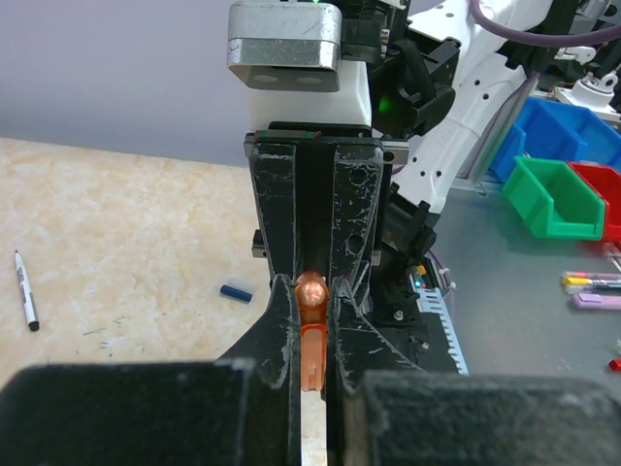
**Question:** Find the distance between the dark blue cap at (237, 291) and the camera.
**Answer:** 0.56 meters

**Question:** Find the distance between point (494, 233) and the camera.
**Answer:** 0.77 meters

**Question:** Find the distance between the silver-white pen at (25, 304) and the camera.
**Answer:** 0.49 meters

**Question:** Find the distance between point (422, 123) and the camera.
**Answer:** 0.31 meters

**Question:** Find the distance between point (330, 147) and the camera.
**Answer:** 0.19 meters

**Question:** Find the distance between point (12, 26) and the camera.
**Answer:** 0.67 meters

